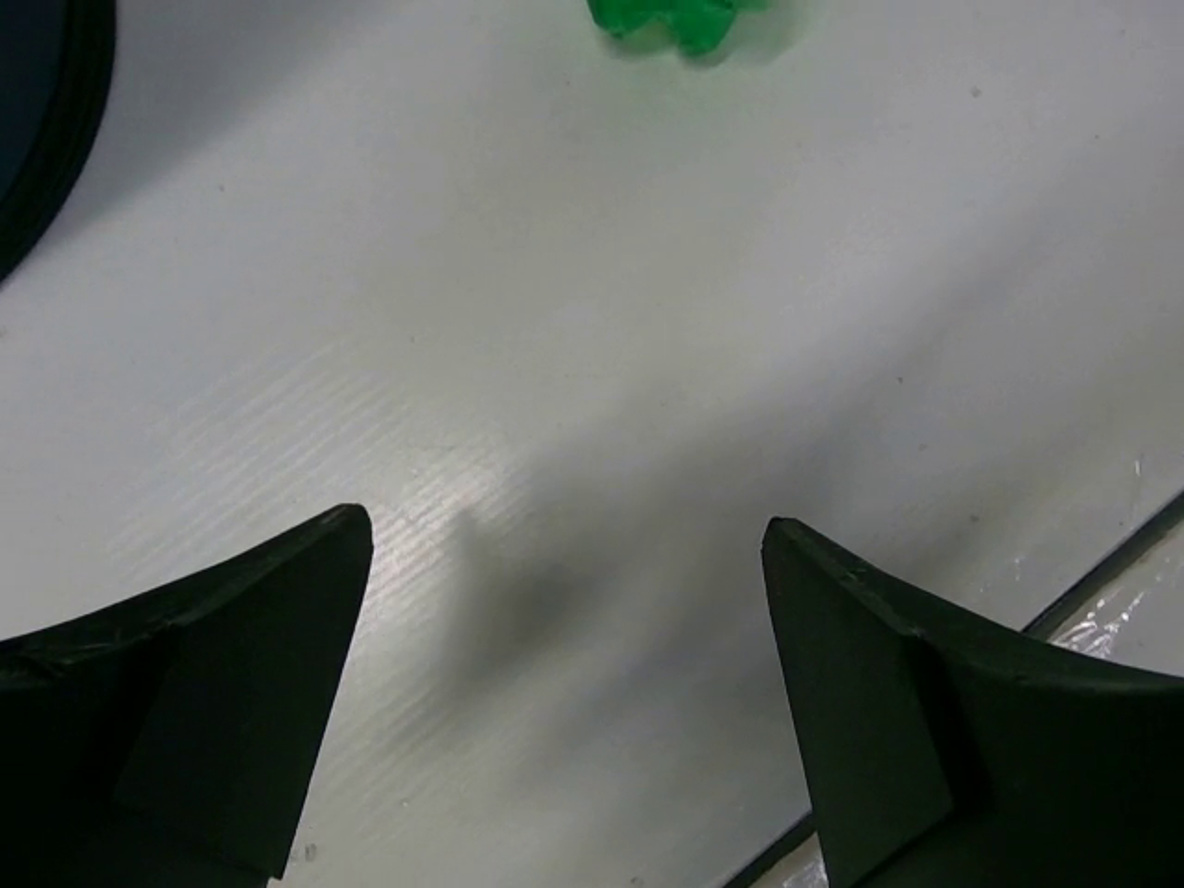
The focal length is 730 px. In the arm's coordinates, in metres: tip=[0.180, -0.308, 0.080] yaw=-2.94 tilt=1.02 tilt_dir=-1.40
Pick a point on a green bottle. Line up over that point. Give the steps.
Green bottle: pixel (692, 37)
Where the gripper would land: (559, 536)
Gap right in the picture ~ 0.036 m
Gap up in the picture ~ 0.148 m
Picture right, in the arm's axes = (cos(yaw), sin(yaw)) = (cos(-2.94), sin(-2.94)) = (-0.980, -0.200)
Picture up, in the arm's axes = (-sin(yaw), cos(yaw)) = (0.200, -0.980)
Move = gap right * picture right + gap up * picture up = 0.036 * (-0.980, -0.200) + 0.148 * (0.200, -0.980) = (-0.006, -0.152) m
New position = tip + move = (0.180, -0.308) + (-0.006, -0.152) = (0.174, -0.460) m
Length of the move = sqrt((-0.006)**2 + (-0.152)**2) = 0.152 m
Lined up already (within 0.02 m)? 0.152 >= 0.02, so no
